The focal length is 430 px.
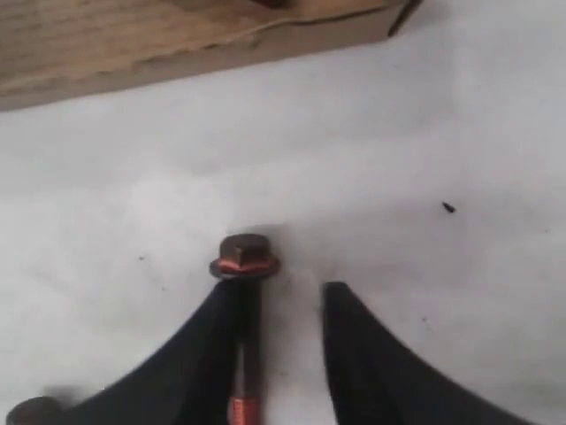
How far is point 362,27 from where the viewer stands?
0.113 m

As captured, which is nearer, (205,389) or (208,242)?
(205,389)

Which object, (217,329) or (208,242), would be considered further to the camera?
(208,242)

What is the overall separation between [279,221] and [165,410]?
0.082 meters

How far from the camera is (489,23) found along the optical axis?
129mm

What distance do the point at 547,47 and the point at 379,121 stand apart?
5.2 centimetres

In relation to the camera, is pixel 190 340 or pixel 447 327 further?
pixel 447 327

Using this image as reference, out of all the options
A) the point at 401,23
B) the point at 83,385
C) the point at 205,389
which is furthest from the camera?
the point at 83,385

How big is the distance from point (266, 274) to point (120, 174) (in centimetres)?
6.0

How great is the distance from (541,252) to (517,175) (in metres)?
0.024

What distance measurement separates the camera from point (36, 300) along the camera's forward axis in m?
0.150

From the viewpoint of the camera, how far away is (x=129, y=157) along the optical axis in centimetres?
14.4

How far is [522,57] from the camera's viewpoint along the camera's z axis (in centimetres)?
12.9

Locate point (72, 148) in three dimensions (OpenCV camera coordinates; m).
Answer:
(-0.071, -0.015, 0.146)

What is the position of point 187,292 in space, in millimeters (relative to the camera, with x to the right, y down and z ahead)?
(-32, 33, 144)

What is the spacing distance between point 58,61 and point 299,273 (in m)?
0.106

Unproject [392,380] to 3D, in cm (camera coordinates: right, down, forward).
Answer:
(1.8, 3.1, 7.2)

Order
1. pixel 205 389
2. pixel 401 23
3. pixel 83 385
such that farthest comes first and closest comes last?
pixel 83 385 > pixel 401 23 > pixel 205 389

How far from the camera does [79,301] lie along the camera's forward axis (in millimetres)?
149

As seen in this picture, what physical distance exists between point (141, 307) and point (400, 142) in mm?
100

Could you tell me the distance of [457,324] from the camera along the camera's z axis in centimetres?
13.5

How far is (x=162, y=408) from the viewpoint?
63 millimetres

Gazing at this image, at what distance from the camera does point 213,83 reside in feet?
0.459
